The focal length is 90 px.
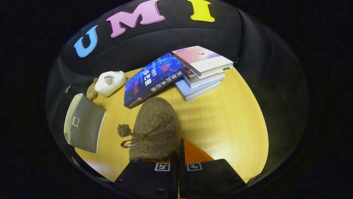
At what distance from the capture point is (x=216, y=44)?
479 millimetres

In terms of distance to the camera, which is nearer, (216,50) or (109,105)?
(109,105)

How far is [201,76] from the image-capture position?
0.276 metres

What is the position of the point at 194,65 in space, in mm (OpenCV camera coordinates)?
(55, -146, 282)

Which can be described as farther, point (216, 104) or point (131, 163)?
point (216, 104)

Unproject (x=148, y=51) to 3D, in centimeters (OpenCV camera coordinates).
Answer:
(-20.0, -39.4, 48.0)

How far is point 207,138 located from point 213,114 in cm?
8.8

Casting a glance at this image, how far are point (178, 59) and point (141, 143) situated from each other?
0.392 metres

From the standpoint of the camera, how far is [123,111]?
0.338 m

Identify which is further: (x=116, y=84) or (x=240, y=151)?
(x=116, y=84)

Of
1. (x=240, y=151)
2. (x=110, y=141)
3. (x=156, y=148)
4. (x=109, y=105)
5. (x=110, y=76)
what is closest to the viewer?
(x=156, y=148)

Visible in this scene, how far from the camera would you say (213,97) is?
31.0 centimetres

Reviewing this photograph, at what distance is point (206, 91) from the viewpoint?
1.068 ft

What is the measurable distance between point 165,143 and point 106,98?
1.745 feet

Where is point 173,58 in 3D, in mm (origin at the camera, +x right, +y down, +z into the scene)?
(-19, -206, 322)

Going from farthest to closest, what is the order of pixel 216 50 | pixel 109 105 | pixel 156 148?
pixel 216 50
pixel 109 105
pixel 156 148

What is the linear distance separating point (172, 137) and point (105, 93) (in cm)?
48.0

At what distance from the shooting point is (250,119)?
0.227 m

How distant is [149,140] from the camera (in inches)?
4.16

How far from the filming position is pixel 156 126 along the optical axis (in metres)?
0.124

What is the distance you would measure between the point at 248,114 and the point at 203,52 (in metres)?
0.349

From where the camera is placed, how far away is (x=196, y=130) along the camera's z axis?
25.0 cm

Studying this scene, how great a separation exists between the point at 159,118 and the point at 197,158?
3.39 inches
